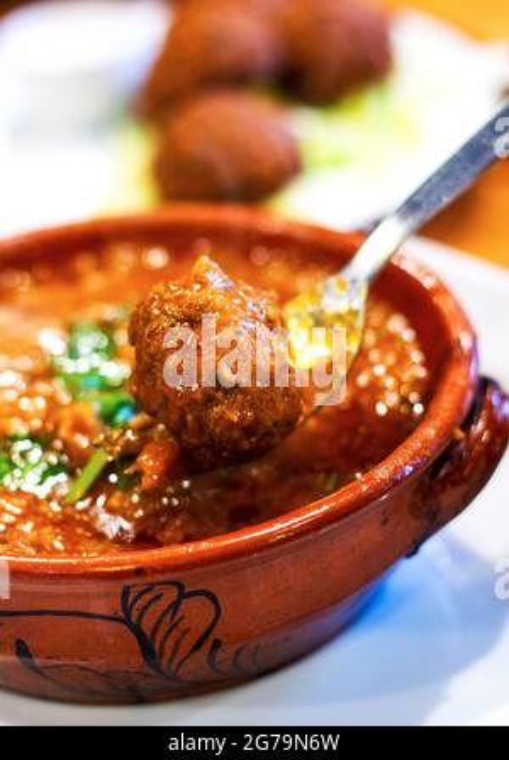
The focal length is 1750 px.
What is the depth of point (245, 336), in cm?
36.6
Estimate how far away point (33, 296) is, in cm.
47.3
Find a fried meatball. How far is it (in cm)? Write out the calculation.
Location: (223, 402)
Opposite edges: (178, 284), (243, 460)
Size in the image = √((243 - 178)² + (460 - 284)²) = 188 px
True size ≈ 4.0 cm
Depth = focal length · true size / size in the image = 1750 · 4.0 / 188 = 37.2 cm
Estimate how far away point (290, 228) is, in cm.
47.2
